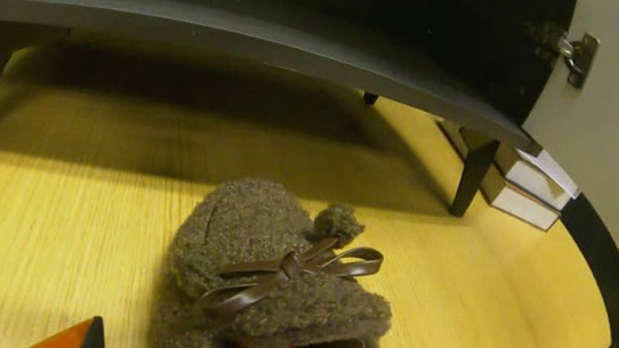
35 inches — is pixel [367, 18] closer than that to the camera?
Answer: yes
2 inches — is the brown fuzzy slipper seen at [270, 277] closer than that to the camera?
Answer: no
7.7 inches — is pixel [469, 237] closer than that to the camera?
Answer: no
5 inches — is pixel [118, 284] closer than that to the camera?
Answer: no
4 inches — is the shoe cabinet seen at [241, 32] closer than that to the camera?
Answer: no
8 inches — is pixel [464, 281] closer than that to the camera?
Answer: no
